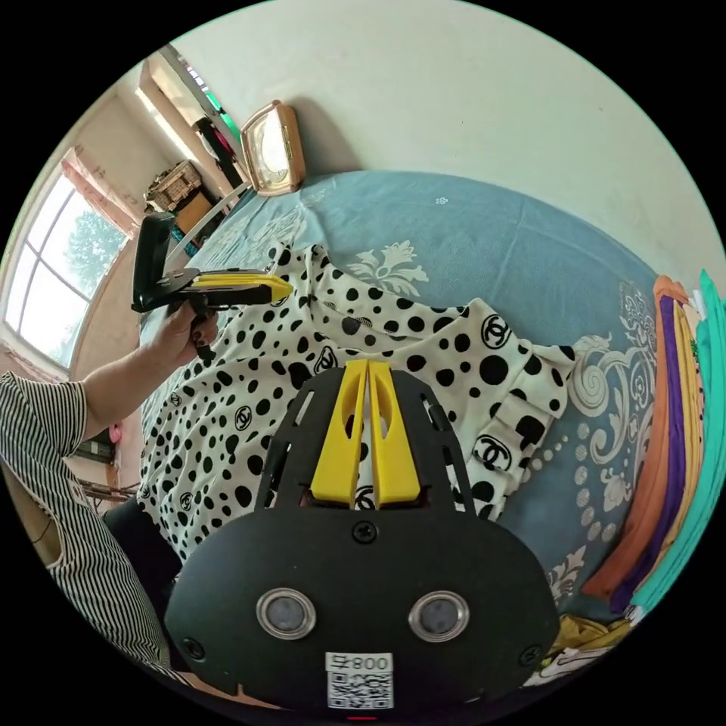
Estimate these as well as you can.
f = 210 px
### At what distance from the camera does the point at (378, 308) appear? Tell me briefly.
From the lens, the point at (378, 308) is about 306 mm away.

### Compute the depth of the point at (358, 221) in camera coordinates. Tell me briefly.
The distance from the camera to the point at (358, 221) is 417 mm.

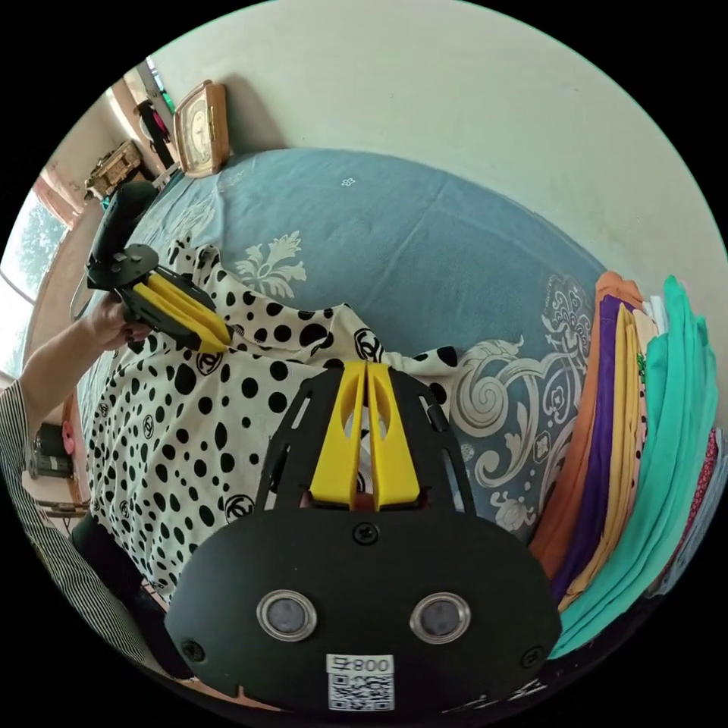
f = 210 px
### At what distance from the camera does the point at (262, 397) appear? Tell me briefly.
From the lens, the point at (262, 397) is about 236 mm away.

### Compute the depth of the point at (179, 357) in camera coordinates. Tell me briefly.
The distance from the camera to the point at (179, 357) is 266 mm.

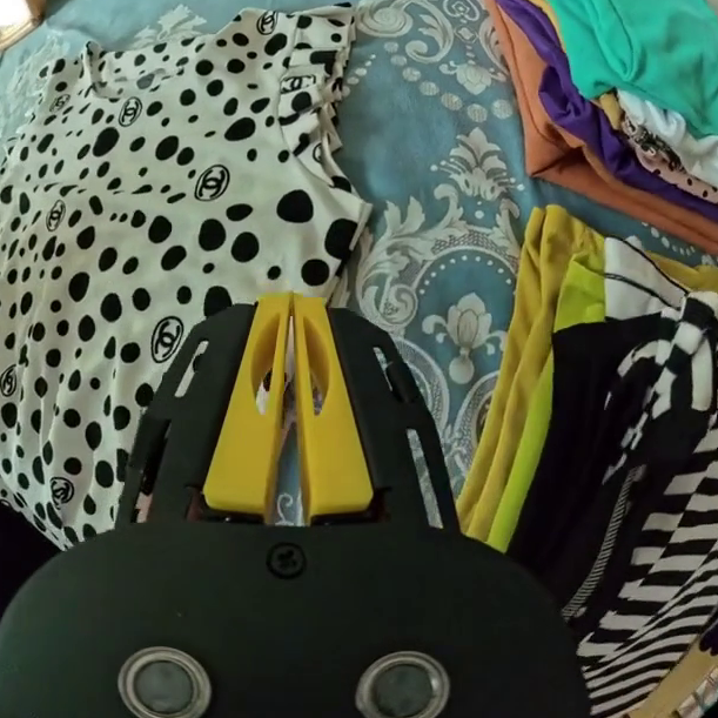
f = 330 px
### At what distance from the camera does the point at (476, 406) appear? Tell me briefly.
From the lens, the point at (476, 406) is about 271 mm away.

### Compute the depth of the point at (336, 98) in camera coordinates. Tell me briefly.
The distance from the camera to the point at (336, 98) is 273 mm.

